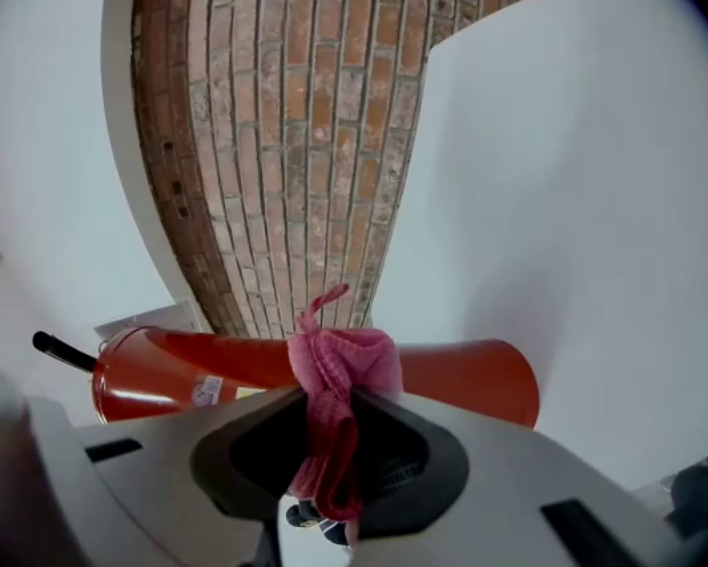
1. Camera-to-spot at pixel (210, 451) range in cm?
About 3.9 cm.
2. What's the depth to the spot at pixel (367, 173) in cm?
About 46.3 cm.
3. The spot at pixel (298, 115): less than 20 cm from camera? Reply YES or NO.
NO.
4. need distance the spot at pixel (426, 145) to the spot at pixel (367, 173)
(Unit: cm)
About 15.5 cm.
